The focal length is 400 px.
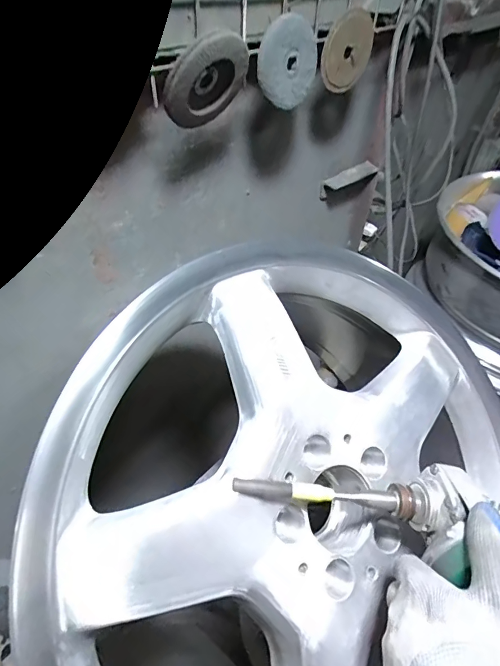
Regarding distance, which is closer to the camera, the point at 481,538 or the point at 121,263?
the point at 481,538

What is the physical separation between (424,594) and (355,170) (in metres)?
0.64

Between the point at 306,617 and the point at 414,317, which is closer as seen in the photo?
the point at 306,617

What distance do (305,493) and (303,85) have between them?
1.430 ft

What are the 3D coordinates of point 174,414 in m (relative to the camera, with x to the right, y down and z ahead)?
(-0.159, 0.173, 0.850)

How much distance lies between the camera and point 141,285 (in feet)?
1.88

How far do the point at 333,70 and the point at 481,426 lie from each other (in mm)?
466

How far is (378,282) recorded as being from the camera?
17.72 inches

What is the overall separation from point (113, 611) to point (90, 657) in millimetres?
46

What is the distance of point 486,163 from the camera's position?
1.05 metres

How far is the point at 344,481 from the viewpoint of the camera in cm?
41.9

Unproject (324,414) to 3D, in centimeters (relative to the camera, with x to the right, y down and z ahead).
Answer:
(7.2, 7.9, 38.9)

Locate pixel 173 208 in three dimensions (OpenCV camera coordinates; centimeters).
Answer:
(-10.1, -16.4, 53.0)

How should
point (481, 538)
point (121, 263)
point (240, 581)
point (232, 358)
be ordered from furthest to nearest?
point (121, 263), point (232, 358), point (240, 581), point (481, 538)

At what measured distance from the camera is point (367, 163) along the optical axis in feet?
2.35

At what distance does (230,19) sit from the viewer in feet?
1.31

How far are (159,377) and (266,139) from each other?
1.611 ft

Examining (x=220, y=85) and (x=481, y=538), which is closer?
(x=481, y=538)

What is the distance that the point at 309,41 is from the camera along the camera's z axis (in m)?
0.43

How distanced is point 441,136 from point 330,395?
76.8 centimetres

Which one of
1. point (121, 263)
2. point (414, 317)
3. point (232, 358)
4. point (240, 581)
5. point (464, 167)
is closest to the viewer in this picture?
point (240, 581)

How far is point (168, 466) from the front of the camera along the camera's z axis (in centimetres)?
85.6

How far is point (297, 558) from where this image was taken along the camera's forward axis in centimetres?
33.8
